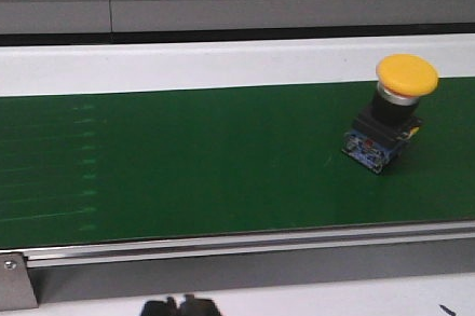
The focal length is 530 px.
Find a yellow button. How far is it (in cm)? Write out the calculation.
Location: (406, 74)
Edges: (378, 75), (437, 75)
Span in pixels = 437 - 378 = 59 px
Physical span: about 3.6 cm
Depth = focal length * physical span / span in pixels = 530 * 3.6 / 59 = 32.3 cm
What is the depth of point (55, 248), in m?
0.335
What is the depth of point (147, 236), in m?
0.341
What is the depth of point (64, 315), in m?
0.381
